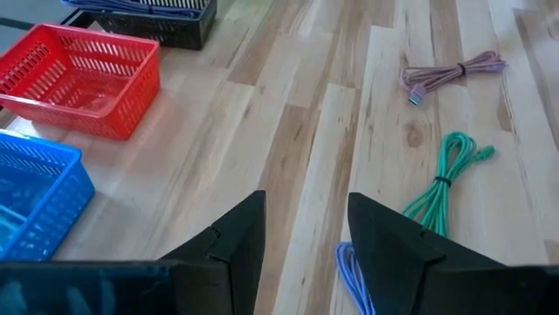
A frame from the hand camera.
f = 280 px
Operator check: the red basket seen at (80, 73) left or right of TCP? Left.
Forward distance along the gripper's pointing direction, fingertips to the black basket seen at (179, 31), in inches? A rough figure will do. Approx. 12in.
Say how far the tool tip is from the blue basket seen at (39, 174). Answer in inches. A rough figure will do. Approx. 12in.
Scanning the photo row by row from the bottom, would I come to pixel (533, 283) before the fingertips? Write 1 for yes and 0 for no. 1.
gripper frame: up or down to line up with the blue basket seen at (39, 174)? Down.
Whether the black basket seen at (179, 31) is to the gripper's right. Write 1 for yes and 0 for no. 0
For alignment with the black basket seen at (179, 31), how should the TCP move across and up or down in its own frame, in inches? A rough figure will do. Left by 6in, then up by 3in.
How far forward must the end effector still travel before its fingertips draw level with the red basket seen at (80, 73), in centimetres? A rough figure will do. Approx. 28cm.
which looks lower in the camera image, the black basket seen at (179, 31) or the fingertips The fingertips.
